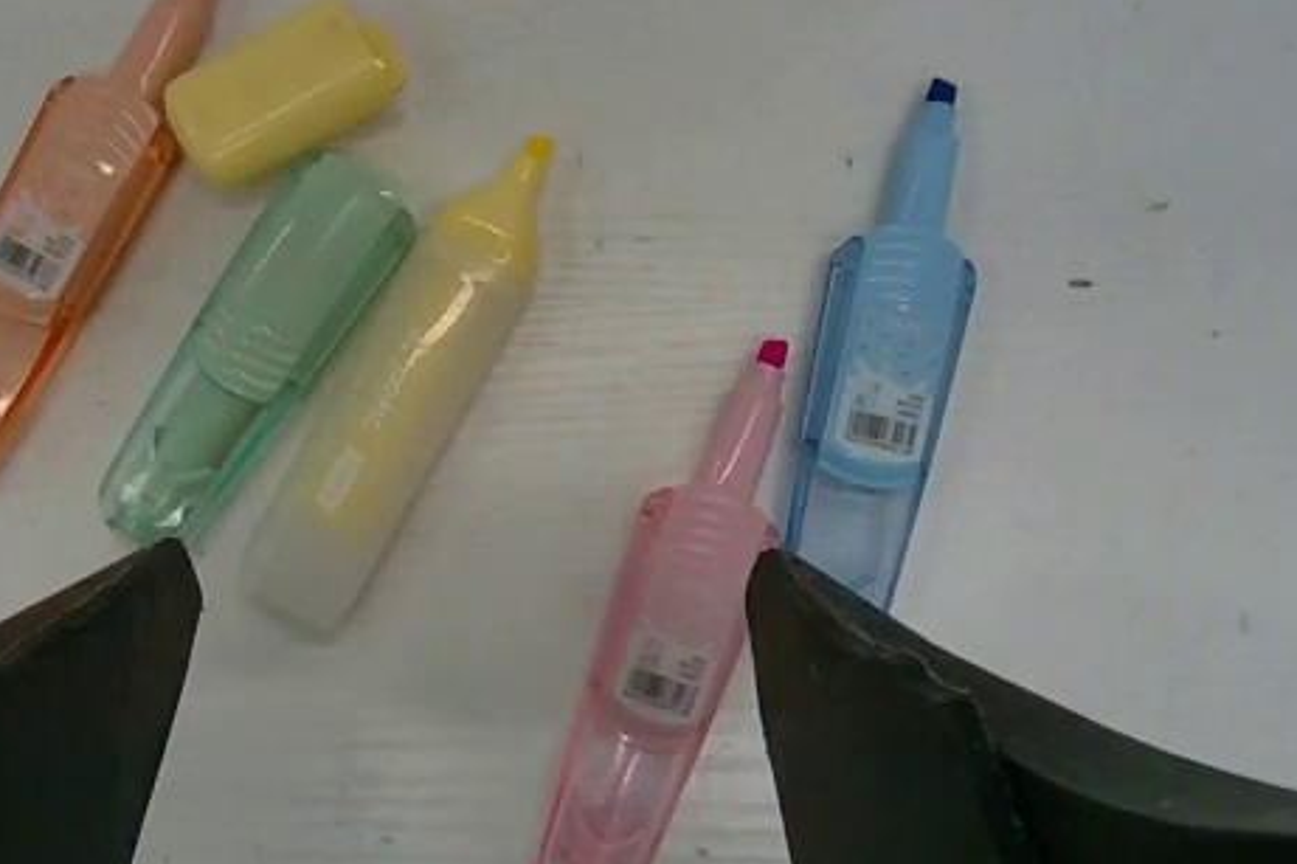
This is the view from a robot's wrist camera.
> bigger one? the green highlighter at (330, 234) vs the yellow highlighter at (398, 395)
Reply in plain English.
The yellow highlighter is larger.
